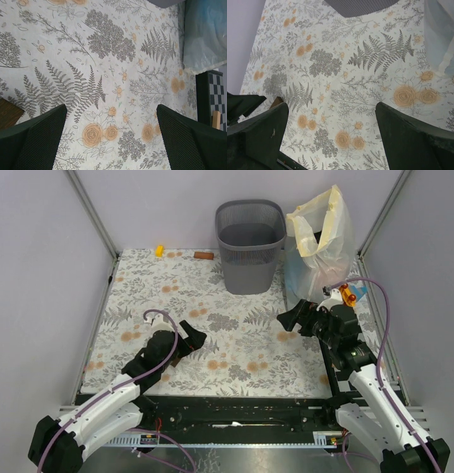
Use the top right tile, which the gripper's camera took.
**Question:** The bare mat seen at (x=331, y=106) and point (x=331, y=21): which is further from the camera?
**Answer:** point (x=331, y=21)

**Question:** Depth of point (x=235, y=100) from the viewer? (Unit: centimetres) Number only.
**Answer:** 32.8

**Question:** How much distance lies between point (x=253, y=102) and the bare mat seen at (x=331, y=106), point to point? (Unit: centimetres) Number only.
**Answer:** 18.8

**Question:** How far is it from point (x=275, y=76) over to point (x=304, y=122)? (Unit: centimetres) Number only.
**Answer:** 23.9

**Question:** how far away is point (x=304, y=122) from the camera in this shot
(Unit: centimetres) Number only.
**Answer:** 44.6

**Question:** What distance separates point (x=359, y=119) from the camera? (Unit: centimetres) Number only.
**Answer:** 35.4

**Question:** How much distance separates the camera from point (x=275, y=76)? (Unit: centimetres) Number only.
**Answer:** 57.6

**Question:** Point (x=264, y=160) — depth? (Unit: centimetres) Number only.
**Answer:** 9.5

